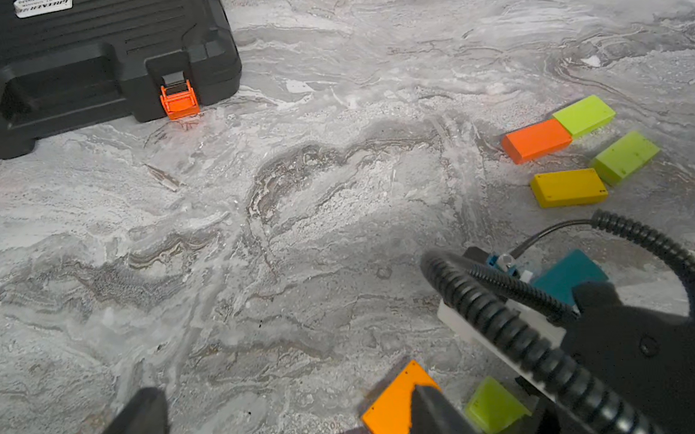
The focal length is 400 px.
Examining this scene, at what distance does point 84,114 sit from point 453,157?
0.395m

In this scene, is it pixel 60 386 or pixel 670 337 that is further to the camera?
pixel 60 386

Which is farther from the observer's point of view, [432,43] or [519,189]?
[432,43]

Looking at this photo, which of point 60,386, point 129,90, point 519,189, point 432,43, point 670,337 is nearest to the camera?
point 670,337

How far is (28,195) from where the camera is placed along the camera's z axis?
0.379 metres

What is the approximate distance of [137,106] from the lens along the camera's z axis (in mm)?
401

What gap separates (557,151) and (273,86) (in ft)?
1.042

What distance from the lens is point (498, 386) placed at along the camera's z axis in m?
0.331

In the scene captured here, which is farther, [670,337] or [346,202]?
[346,202]

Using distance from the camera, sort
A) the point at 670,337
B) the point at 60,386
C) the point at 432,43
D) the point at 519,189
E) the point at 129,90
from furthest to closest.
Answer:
1. the point at 432,43
2. the point at 519,189
3. the point at 129,90
4. the point at 60,386
5. the point at 670,337

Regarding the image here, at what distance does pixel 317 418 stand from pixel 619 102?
17.73 inches

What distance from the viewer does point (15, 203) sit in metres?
0.374

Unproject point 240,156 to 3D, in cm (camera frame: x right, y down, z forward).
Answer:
(-11.8, -6.3, 42.2)

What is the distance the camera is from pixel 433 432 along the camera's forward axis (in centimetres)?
9.2

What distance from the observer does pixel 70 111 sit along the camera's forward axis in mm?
382

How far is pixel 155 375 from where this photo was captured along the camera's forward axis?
0.320 meters

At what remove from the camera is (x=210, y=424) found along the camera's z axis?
0.309 m

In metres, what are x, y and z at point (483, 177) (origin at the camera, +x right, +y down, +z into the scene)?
(0.133, -0.040, 0.431)

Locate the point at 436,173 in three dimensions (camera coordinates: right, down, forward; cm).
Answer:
(8.7, -4.4, 42.9)

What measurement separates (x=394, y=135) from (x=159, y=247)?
26.9cm

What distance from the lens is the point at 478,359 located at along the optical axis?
1.150 ft

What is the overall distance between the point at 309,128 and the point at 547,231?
252 mm

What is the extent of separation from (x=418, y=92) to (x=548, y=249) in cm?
20.7
